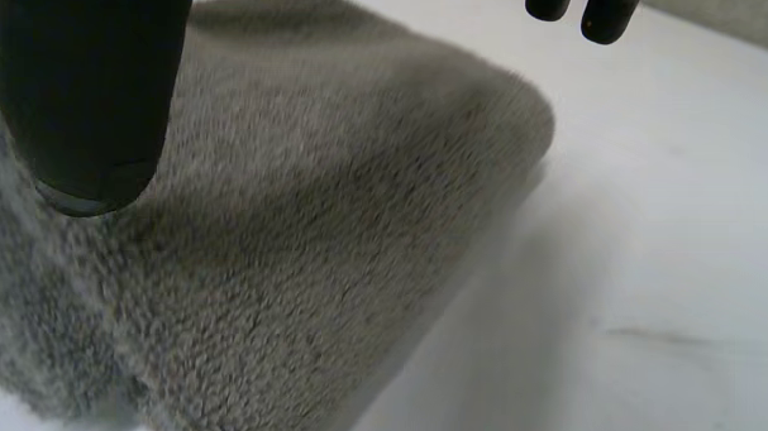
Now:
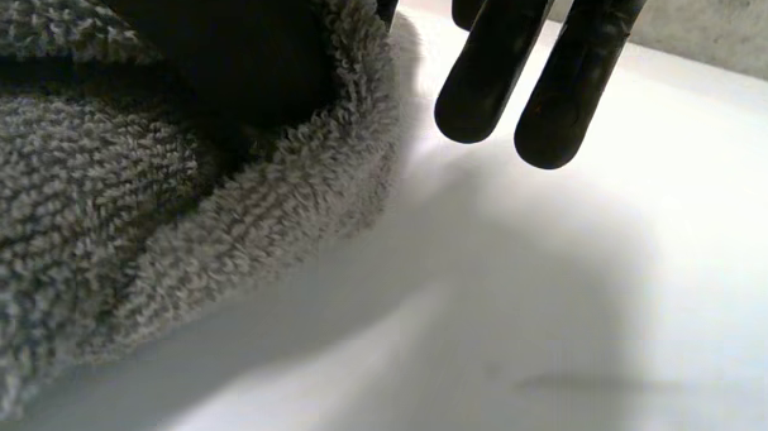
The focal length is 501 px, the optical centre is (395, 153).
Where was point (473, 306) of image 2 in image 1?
[574, 279]
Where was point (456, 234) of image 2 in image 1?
[557, 224]
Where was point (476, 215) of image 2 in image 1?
[570, 209]
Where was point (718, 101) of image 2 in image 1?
out of view
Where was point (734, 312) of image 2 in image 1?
[754, 294]
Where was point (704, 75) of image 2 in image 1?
[762, 64]
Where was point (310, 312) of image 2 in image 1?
[473, 278]
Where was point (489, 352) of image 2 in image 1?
[586, 310]
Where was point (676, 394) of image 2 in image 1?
[706, 345]
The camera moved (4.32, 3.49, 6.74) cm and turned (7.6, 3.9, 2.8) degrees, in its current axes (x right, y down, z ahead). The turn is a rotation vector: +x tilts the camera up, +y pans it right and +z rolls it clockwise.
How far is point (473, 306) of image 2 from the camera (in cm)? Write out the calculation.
In image 1: (574, 279)
Lens distortion: small
With the camera's turn undone = (574, 279) rotated by (-7.6, -3.9, -2.8) degrees = (551, 340)
Shift in x = 551 - 473 = 78 px
Pixels from centre = 551 - 395 = 156 px
Depth = (focal length * move right - pixels from centre * move ahead) / shift = (501 * 4.32 - 156 * 6.74) / 78 = (2164.32 - 1051.44) / 78 = 1112.88 / 78 = 14.3 cm
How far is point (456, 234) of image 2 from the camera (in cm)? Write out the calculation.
In image 1: (557, 224)
Lens distortion: small
With the camera's turn undone = (557, 224) rotated by (-7.6, -3.9, -2.8) degrees = (529, 284)
Shift in x = 529 - 456 = 73 px
Pixels from centre = 529 - 395 = 134 px
Depth = (focal length * move right - pixels from centre * move ahead) / shift = (501 * 4.32 - 134 * 6.74) / 73 = (2164.32 - 903.16) / 73 = 1261.16 / 73 = 17.3 cm
